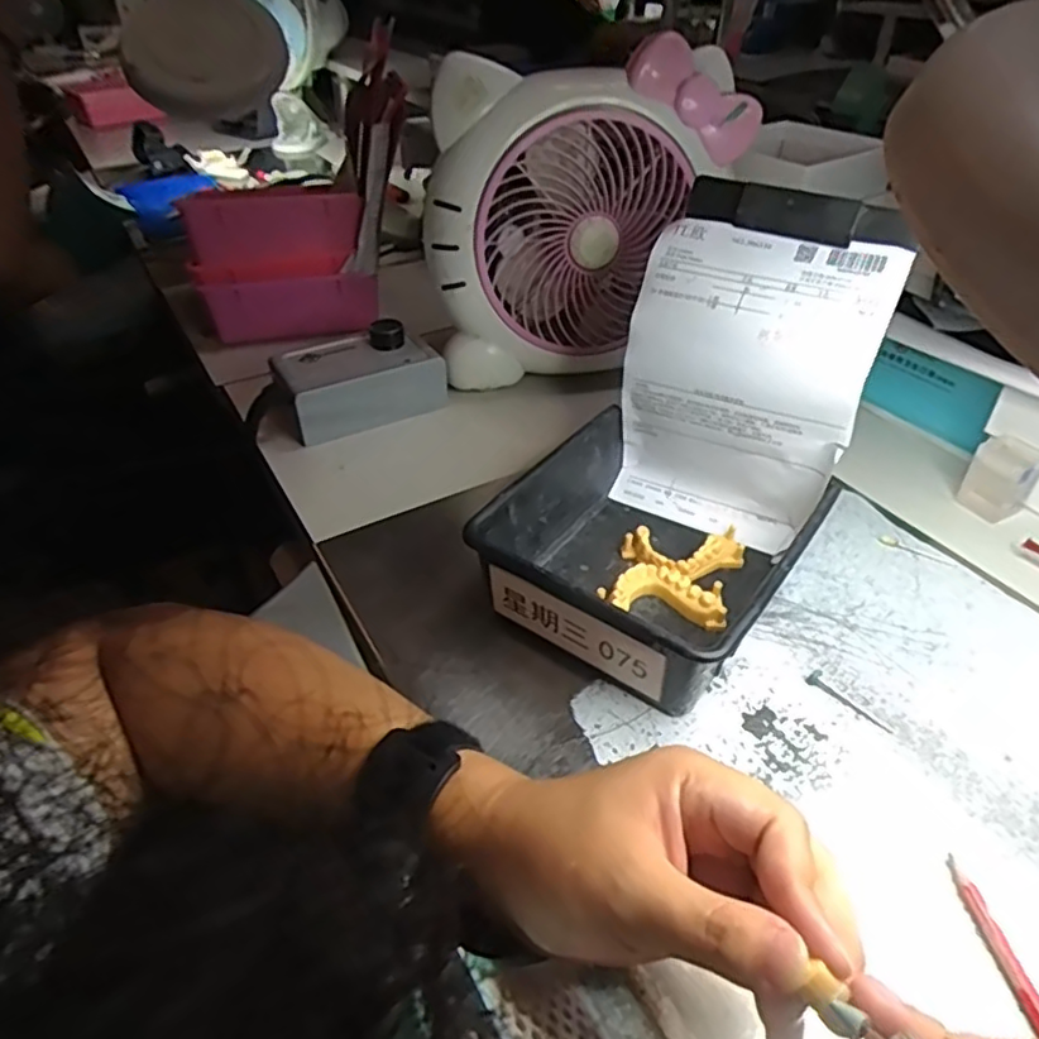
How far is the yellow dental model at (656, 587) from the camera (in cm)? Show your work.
Endpoints: (599, 590), (726, 620)
Physical size ≈ 8.0 cm
Size in the image = √((726 − 599)² + (620 − 590)²) = 130 px
Focal length ≈ 730 px
Distance from the camera = focal length × physical size ÷ size in the image = 730 × 8.0 ÷ 130 = 44.9 cm
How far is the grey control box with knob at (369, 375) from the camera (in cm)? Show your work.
Endpoints: (291, 408), (442, 357)
Physical size ≈ 13.6 cm
Size in the image = √((442 − 291)² + (408 − 357)²) = 159 px
Distance from the camera = focal length × physical size ÷ size in the image = 730 × 13.6 ÷ 159 = 62.4 cm
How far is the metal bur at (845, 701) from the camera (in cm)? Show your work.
Endpoints: (805, 676), (893, 733)
Physical size ≈ 5.7 cm
Size in the image = √((893 − 805)² + (733 − 676)²) = 105 px
Distance from the camera = focal length × physical size ÷ size in the image = 730 × 5.7 ÷ 105 = 39.6 cm
